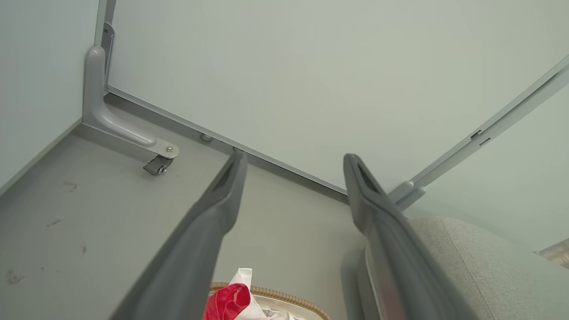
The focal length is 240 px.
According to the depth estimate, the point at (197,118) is 0.664 m from the camera.
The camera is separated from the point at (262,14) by 0.484 m.
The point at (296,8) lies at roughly 0.476 m from the camera.
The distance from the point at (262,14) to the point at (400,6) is 0.288 m.
